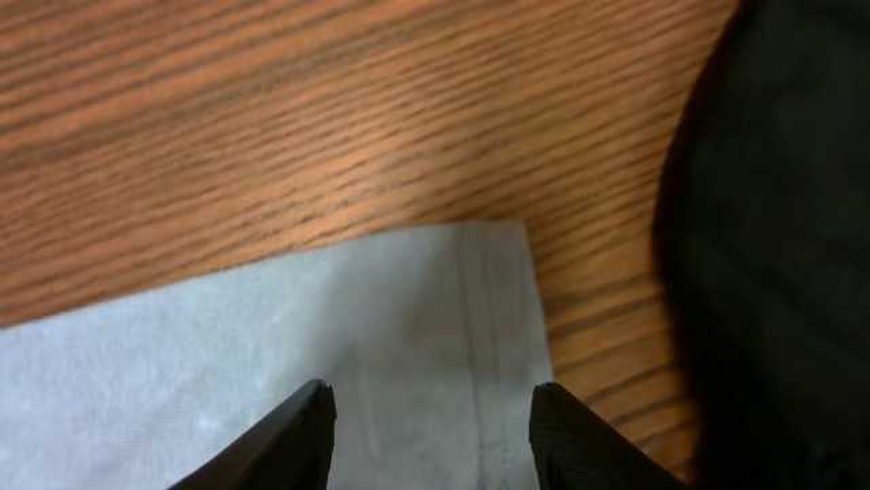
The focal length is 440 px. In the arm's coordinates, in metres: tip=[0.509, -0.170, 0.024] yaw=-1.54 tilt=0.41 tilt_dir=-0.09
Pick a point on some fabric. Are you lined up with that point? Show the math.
Fabric: at (394, 313)
Where the gripper would land: (425, 368)
Gap right in the image ≈ -0.009 m
Gap up in the image ≈ 0.015 m
Image right, in the arm's axes = (cos(yaw), sin(yaw)) = (cos(-1.54), sin(-1.54)) = (0.031, -1.000)
Image up, in the arm's axes = (-sin(yaw), cos(yaw)) = (1.000, 0.031)
Move = gap right · image right + gap up · image up = -0.009 · (0.031, -1.000) + 0.015 · (1.000, 0.031) = (0.015, 0.009) m
New position = tip + move = (0.509, -0.170) + (0.015, 0.009) = (0.524, -0.161) m
Distance to move = √(0.015² + 0.009²) = 0.017 m
Lined up (within 0.02 m)? 0.017 < 0.02, so yes
